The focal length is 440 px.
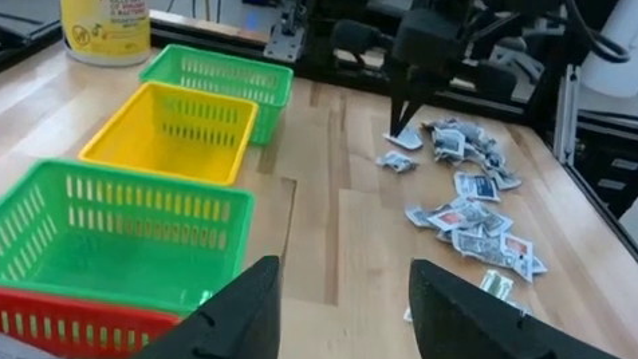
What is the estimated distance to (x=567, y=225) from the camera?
48.0 centimetres

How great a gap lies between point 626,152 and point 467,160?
0.353m

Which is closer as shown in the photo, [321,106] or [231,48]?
[321,106]

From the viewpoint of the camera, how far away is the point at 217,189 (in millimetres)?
308

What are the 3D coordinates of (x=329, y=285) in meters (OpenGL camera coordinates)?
(0.007, -0.083, -0.334)

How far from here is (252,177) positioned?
431 millimetres

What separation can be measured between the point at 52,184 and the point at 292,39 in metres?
0.523

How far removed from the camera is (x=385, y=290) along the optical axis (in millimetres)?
342

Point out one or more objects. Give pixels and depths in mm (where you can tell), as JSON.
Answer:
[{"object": "yellow-labelled bottle", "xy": [103, 7], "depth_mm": 527}, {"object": "green bin", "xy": [99, 232], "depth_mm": 320}, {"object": "yellow bin", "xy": [168, 130], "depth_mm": 448}, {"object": "table", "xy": [334, 224], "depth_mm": 397}, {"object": "white packet", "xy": [6, 348], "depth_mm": 210}, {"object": "crumpled packet", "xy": [404, 139]}]

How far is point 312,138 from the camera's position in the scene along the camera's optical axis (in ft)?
1.716

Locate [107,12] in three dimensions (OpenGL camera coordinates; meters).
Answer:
(-0.258, 0.204, -0.532)

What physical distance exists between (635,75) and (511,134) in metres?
3.813

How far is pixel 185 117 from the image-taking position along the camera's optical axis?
443mm

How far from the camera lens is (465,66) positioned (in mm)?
428

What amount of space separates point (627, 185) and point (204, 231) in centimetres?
74.0

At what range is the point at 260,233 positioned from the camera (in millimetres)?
366

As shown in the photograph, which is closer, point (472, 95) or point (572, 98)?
point (572, 98)

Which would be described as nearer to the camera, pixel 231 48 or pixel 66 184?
pixel 66 184
